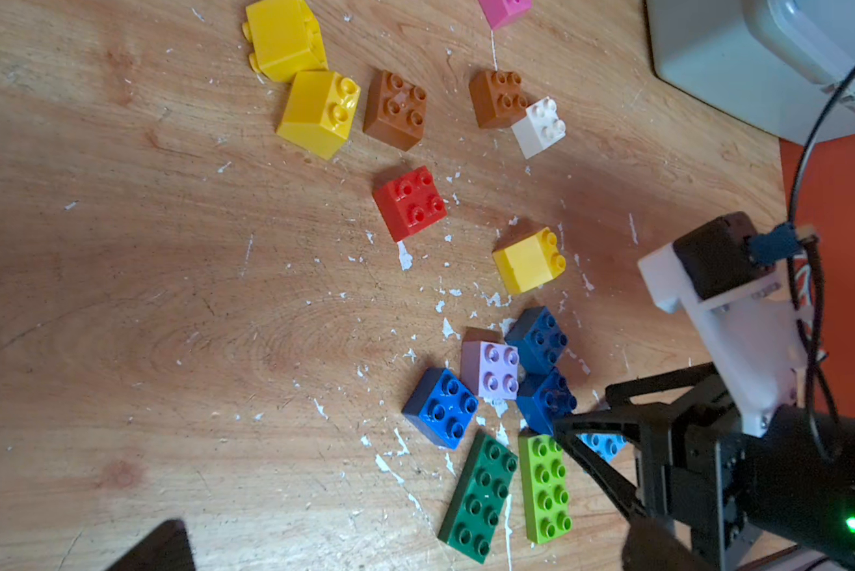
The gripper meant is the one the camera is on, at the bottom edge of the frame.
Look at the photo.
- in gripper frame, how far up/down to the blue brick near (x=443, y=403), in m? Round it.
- 0.08 m down.
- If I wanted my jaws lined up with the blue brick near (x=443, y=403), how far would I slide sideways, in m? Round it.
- 0.02 m to the right.
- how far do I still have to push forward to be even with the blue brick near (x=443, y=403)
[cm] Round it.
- About 13 cm.
